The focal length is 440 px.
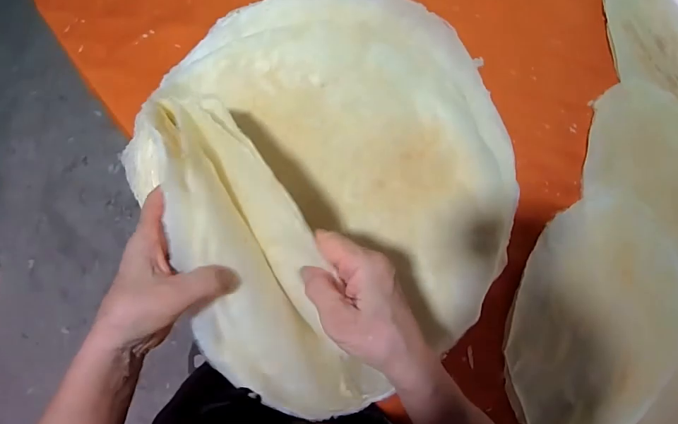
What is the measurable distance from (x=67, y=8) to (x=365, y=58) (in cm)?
43.7

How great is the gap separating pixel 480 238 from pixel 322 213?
0.541 feet

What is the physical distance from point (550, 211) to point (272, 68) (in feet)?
1.42

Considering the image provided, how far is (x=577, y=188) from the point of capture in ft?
1.91

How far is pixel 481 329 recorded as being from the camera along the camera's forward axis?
0.52m

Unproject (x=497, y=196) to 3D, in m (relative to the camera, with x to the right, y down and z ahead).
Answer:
(0.171, -0.012, 0.446)

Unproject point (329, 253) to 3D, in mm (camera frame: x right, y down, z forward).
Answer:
(-6, 28, 294)

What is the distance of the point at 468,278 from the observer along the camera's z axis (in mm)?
424

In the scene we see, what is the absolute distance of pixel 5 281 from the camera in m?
1.10

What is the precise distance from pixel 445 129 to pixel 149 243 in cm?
32.9

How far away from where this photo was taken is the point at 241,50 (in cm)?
41.1

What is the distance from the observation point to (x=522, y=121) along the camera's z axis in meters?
0.58

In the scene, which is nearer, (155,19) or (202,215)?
(202,215)

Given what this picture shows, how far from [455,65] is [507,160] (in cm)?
12.4

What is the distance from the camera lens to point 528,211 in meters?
0.57

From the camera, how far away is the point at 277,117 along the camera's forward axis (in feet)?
1.39

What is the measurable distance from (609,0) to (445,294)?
69.6cm

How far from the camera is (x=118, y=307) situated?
9.40 inches

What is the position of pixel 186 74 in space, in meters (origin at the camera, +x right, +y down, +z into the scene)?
(-0.154, -0.137, 0.403)
